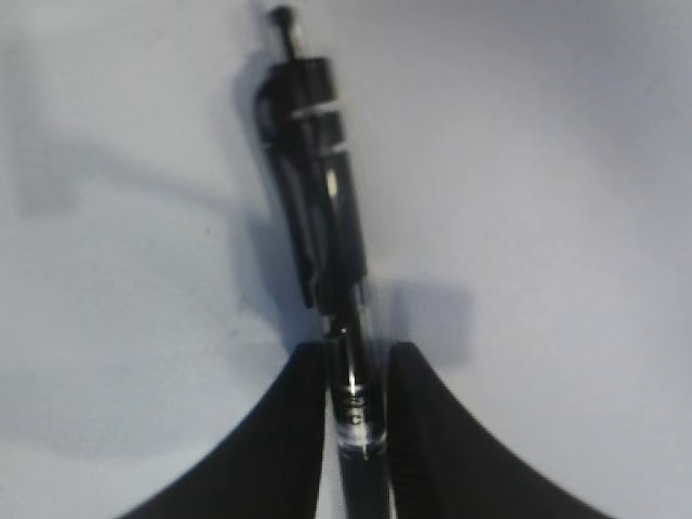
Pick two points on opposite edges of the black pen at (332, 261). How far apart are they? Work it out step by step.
True size ~ 1.4 cm
Edge pixels: (297, 269), (363, 255)
Apparent size = sqrt((363 - 297)**2 + (269 - 255)**2) = 67 px
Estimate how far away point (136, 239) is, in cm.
10.5
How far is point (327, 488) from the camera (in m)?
0.124
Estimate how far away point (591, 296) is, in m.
0.115
